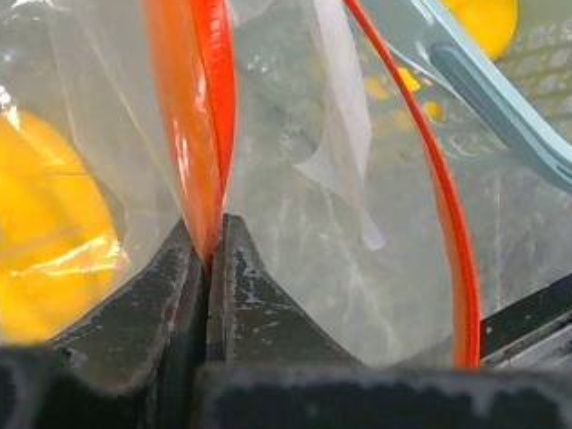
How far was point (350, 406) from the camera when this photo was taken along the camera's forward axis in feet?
0.111

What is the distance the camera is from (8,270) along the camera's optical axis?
0.899 feet

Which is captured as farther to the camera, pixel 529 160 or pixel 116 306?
pixel 529 160

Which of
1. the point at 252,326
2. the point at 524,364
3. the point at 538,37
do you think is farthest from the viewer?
the point at 524,364

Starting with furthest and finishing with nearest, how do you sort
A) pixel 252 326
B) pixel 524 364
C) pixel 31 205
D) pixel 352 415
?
pixel 524 364, pixel 31 205, pixel 252 326, pixel 352 415

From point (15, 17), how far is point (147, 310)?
0.911 feet

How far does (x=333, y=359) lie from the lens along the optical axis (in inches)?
3.06

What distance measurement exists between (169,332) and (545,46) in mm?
435

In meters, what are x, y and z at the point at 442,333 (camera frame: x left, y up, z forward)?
(-0.101, -0.076, 0.476)

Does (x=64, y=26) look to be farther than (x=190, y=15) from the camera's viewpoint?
Yes

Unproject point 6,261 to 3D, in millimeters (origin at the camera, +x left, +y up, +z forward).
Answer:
(109, -18, 274)

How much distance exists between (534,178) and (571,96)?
122 mm

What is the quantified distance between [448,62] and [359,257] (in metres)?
0.181

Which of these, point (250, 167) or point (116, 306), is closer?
point (116, 306)

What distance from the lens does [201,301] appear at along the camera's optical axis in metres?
0.101

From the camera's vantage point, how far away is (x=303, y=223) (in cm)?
42.4

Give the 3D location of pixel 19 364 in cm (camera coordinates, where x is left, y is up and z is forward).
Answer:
(1.3, -0.8, 3.6)

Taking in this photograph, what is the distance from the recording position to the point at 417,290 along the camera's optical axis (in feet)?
1.529

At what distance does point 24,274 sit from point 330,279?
202mm

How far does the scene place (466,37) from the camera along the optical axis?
27.7 cm

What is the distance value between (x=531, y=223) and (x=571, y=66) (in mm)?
131

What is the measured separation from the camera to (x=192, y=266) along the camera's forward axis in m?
0.109

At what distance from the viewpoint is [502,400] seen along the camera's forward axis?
1.35 inches
